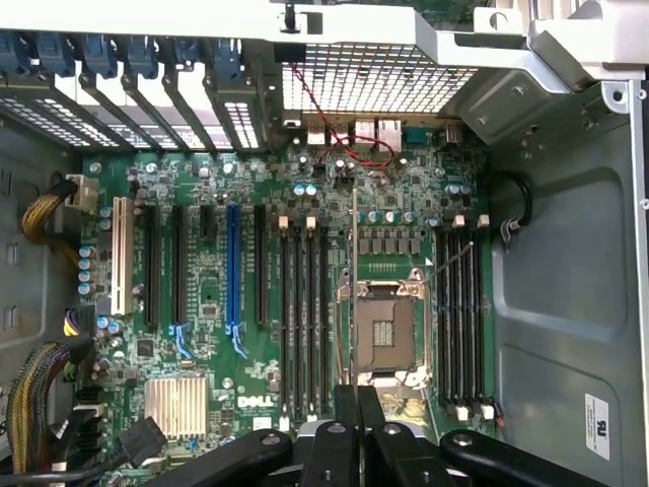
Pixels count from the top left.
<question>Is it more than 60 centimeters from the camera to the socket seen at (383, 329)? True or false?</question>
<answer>false</answer>
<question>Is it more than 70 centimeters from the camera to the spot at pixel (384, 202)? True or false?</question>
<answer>false</answer>
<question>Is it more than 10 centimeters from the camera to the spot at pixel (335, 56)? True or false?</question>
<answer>true</answer>
